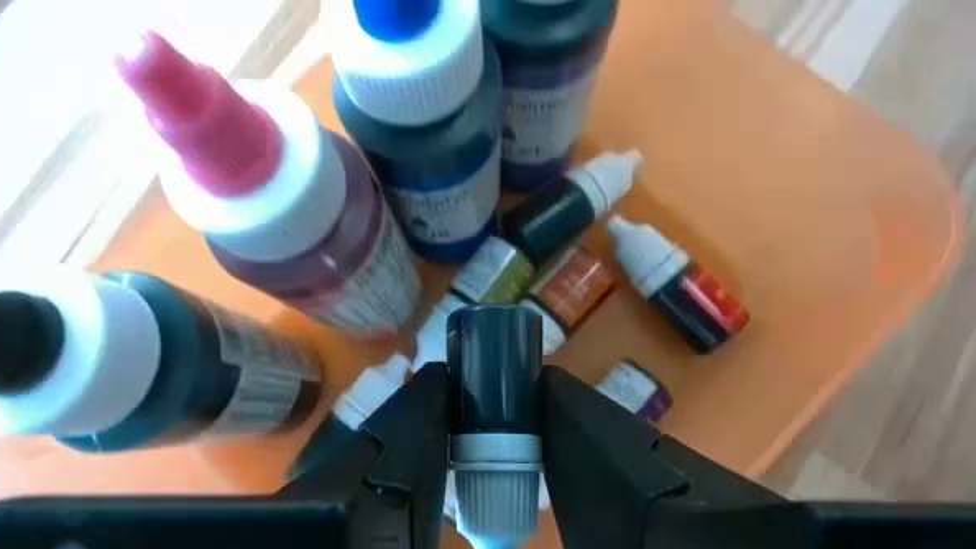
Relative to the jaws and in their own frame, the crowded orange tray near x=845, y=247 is 0.115 m to the right, 0.014 m up and 0.068 m forward.
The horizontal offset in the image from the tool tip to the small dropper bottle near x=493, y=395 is 0.003 m to the left.
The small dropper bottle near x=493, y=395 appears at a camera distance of 0.092 m.
